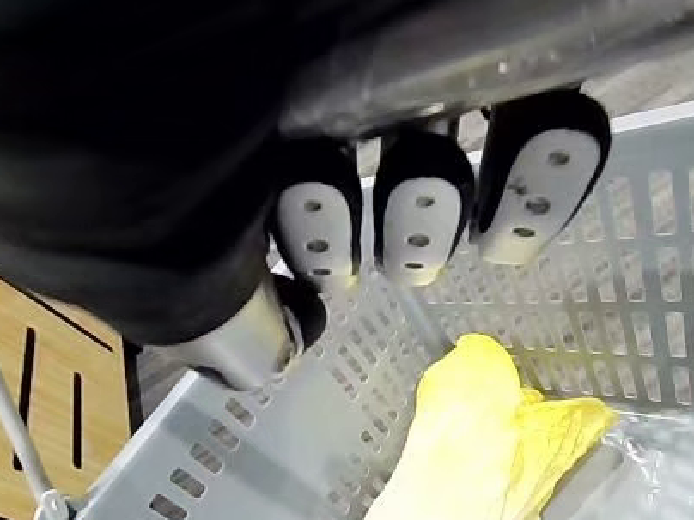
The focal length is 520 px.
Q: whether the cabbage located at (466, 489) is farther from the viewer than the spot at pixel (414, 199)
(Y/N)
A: Y
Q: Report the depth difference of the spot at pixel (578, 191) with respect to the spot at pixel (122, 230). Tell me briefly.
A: 3.3 cm more distance.
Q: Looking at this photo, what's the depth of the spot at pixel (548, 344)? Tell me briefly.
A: The depth is 29.4 cm.
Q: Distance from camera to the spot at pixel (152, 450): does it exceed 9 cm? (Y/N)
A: Y
